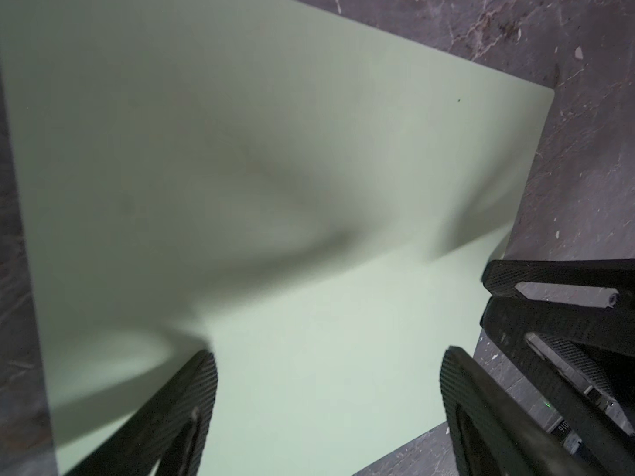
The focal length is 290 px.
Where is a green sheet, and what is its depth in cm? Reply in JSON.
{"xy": [273, 168], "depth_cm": 8.7}
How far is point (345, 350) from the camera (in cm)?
12.7
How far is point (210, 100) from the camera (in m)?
0.07
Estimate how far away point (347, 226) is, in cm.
10.7
